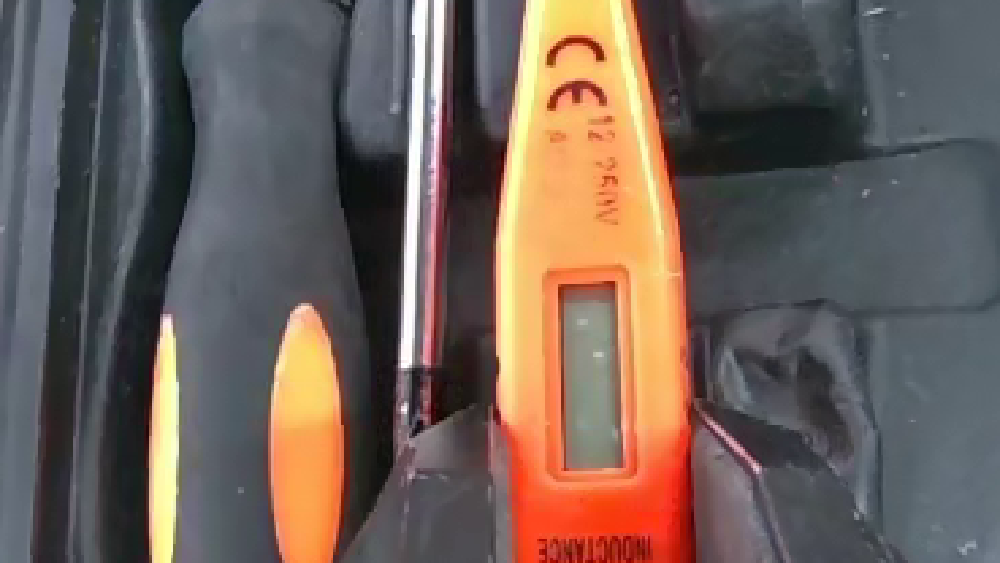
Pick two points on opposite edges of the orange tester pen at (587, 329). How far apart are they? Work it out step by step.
Physical size ~ 1.6 cm
Edge pixels: (500, 333), (686, 325)
Apparent size = sqrt((686 - 500)**2 + (333 - 325)**2) = 186 px
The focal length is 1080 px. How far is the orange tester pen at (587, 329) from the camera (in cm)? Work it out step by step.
Distance = focal length * physical size / apparent size = 1080 * 1.6 / 186 = 9.3 cm
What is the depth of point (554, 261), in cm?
9.3
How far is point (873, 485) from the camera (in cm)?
10.8
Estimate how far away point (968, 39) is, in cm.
11.6
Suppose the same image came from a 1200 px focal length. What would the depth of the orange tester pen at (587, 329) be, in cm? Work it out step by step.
Distance = focal length * physical size / apparent size = 1200 * 1.6 / 186 = 10.3 cm
